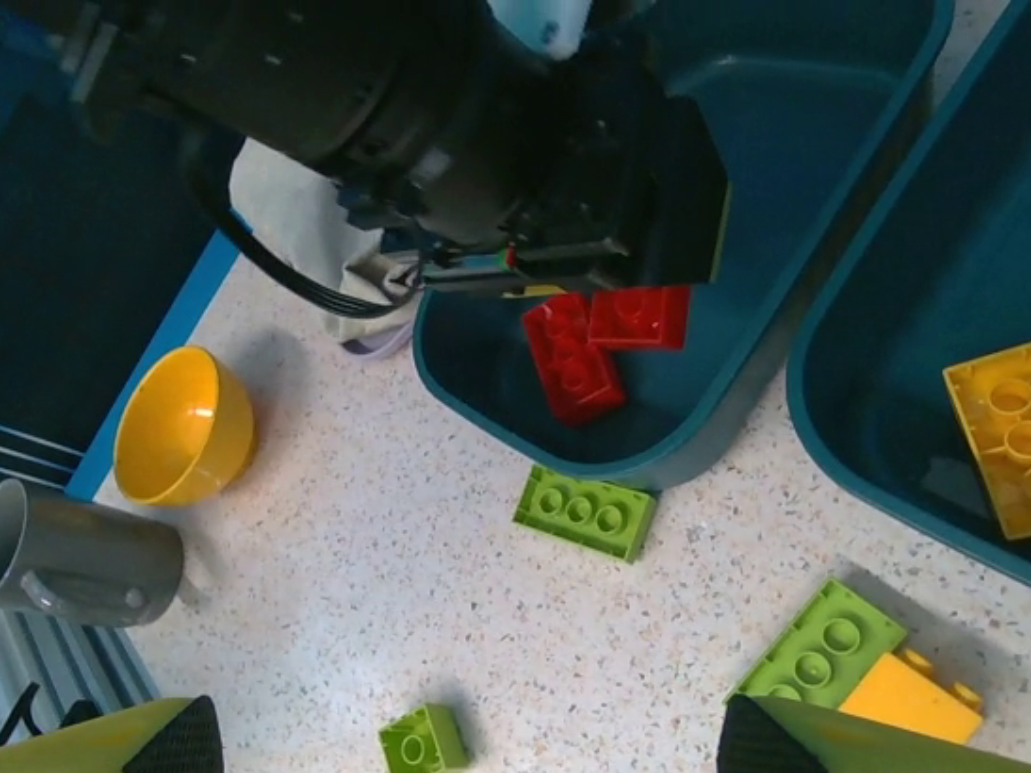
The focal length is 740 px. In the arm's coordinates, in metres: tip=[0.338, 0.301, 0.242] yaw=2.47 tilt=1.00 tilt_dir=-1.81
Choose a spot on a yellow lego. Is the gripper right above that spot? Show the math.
Yellow lego: pixel (1013, 434)
Where the gripper would land: (815, 762)
Error right in the picture ≈ 0.085 m
Error up in the picture ≈ 0.100 m
Picture right, in the arm's axes = (cos(yaw), sin(yaw)) = (cos(2.47), sin(2.47)) = (-0.783, 0.622)
Picture up, in the arm's axes = (-sin(yaw), cos(yaw)) = (-0.622, -0.783)
Move = error right × picture right + error up × picture up = 0.085 × (-0.783, 0.622) + 0.100 × (-0.622, -0.783) = (-0.129, -0.025) m
Goal = tip + move = (0.338, 0.301) + (-0.129, -0.025) = (0.209, 0.276) m
Distance to move = √((-0.129)² + (-0.025)²) = 0.131 m
Lined up (within 0.02 m)? 0.131 ≥ 0.02, so no
